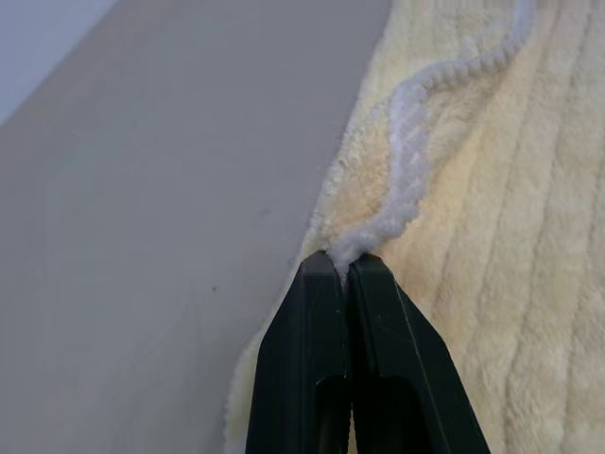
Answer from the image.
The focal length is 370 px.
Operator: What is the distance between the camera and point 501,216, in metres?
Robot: roughly 0.112 m
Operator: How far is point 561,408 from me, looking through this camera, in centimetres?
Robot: roughly 8.6 cm
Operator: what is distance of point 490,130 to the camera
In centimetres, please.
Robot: roughly 12.3 cm
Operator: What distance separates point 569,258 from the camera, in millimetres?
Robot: roughly 103 mm
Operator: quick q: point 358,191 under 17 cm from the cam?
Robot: yes
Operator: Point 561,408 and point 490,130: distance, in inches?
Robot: roughly 3.3 in
